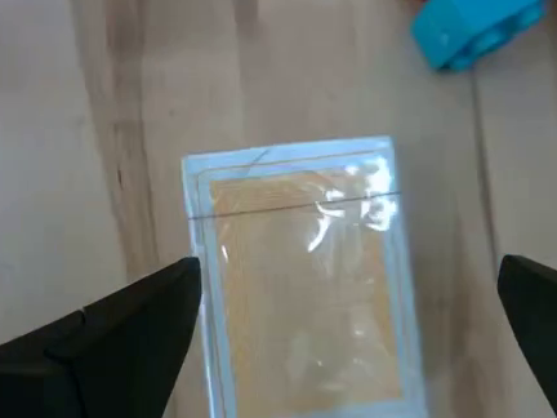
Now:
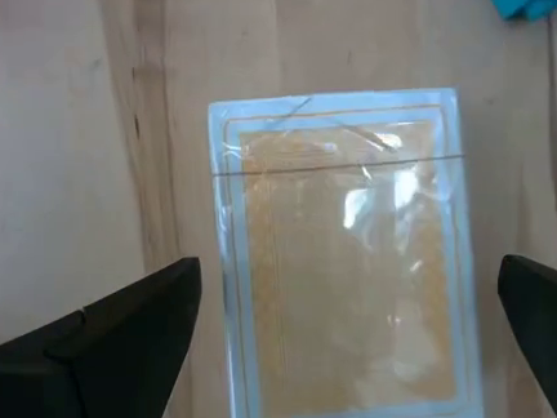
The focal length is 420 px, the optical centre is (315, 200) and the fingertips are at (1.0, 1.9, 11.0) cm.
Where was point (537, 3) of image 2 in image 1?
[459, 58]
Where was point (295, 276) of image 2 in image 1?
[263, 302]
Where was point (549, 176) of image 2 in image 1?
[479, 203]
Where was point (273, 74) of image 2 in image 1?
[237, 128]
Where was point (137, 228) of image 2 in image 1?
[122, 269]
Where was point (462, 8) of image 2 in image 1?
[398, 64]
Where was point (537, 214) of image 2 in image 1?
[469, 237]
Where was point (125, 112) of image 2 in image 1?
[109, 164]
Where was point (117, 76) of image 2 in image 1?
[101, 132]
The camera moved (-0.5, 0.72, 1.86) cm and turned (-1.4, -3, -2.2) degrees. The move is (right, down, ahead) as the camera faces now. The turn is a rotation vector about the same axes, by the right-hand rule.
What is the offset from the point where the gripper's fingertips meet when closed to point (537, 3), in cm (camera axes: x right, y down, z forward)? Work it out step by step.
Same point in image 1: (459, 58)
Lens distortion: small
Corrected for the turn = (459, 58) rotated by (1.4, 3, 2.2) degrees = (491, 50)
Shift in y = 50 − 3 = 47 px
Pixels from centre = 50 − 200 = -150 px
Depth = (focal length × move down − pixels from centre × move ahead) ÷ shift = (420 × 0.72 − (-150) × 1.86) ÷ 47 = (302.4 − (-279)) ÷ 47 = 581.4 ÷ 47 = 12.4 cm
Right of the camera = (x − centre x) × depth ÷ focal length = (537 − 315) × 12.4 ÷ 420 = 6.6 cm
Down from the camera = (y − centre y) × depth ÷ focal length = (3 − 200) × 12.4 ÷ 420 = -5.8 cm
From the fingertips = (right, down, depth) − fingertips = (6.6, -5.8, 12.4) − (1.0, 1.9, 11.0) = (5.6, -7.7, 1.4) cm
Between the fingers? no
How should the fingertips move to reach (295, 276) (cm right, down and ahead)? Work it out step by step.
Same point in image 1: (263, 302)
Lens distortion: small
Corrected for the turn = (263, 302) rotated by (1.4, 3, 2.2) degrees = (282, 289)
Shift in x = 282 − 295 = -13 px
Pixels from centre = 282 − 315 = -33 px
Depth = (focal length × move right − pixels from centre × move ahead) ÷ shift = (420 × (-0.5) − (-33) × 1.86) ÷ (-13) = (-210 − (-61.38)) ÷ (-13) = -148.62 ÷ (-13) = 11.4 cm
Right of the camera = (x − centre x) × depth ÷ focal length = (295 − 315) × 11.4 ÷ 420 = -0.5 cm
Down from the camera = (y − centre y) × depth ÷ focal length = (276 − 200) × 11.4 ÷ 420 = 2.1 cm
From the fingertips = (right, down, depth) − fingertips = (-0.5, 2.1, 11.4) − (1.0, 1.9, 11.0) = (-1.5, 0.2, 0.4) cm
Between the fingers? yes
